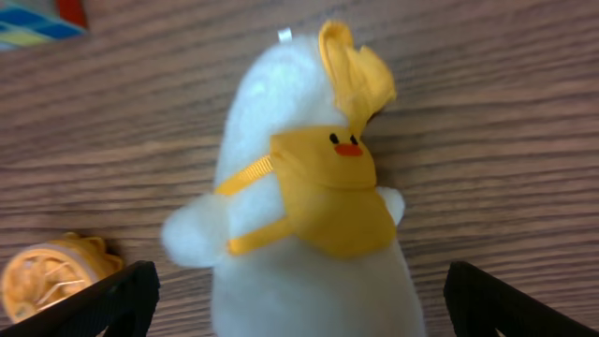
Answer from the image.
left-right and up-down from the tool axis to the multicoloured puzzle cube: 11.4 centimetres to the left, then 7.4 centimetres up
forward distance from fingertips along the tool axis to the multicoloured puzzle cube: 7.4 centimetres
